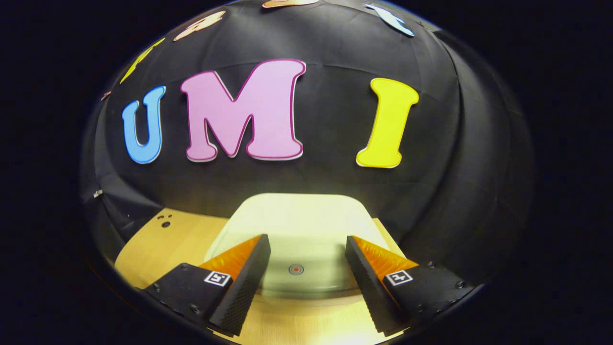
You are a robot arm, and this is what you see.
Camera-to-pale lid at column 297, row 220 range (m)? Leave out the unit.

0.206

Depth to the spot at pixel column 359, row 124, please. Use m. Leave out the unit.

0.364

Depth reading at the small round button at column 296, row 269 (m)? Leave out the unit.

0.123

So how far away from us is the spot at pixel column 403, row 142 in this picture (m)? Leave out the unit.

0.390

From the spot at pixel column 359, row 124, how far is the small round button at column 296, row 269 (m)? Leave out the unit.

0.381

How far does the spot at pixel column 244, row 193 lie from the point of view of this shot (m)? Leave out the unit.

0.472

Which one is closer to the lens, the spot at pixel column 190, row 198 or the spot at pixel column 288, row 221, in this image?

spot at pixel column 288, row 221

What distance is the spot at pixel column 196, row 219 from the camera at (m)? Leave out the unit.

0.569

